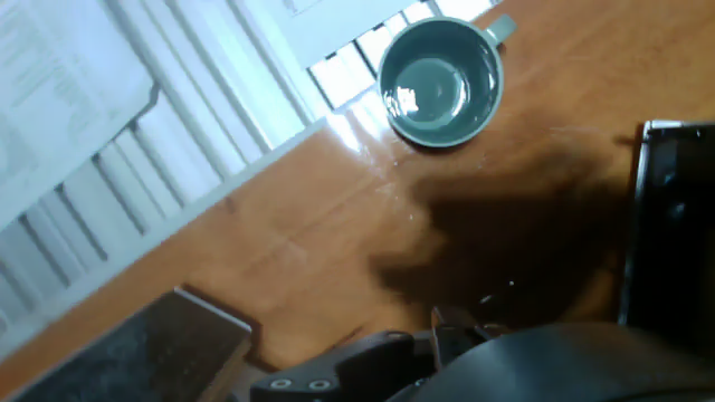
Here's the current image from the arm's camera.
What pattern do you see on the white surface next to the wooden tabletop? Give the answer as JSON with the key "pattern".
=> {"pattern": "parallel slats"}
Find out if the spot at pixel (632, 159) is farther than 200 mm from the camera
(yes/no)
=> yes
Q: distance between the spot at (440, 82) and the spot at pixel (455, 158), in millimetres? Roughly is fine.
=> 65 mm
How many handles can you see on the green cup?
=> I can see one handle on the green cup.
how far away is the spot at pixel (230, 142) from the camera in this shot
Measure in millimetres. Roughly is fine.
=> 446 mm
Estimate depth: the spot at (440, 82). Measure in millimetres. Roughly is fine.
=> 426 mm
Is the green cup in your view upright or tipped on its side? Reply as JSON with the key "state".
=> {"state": "upright"}
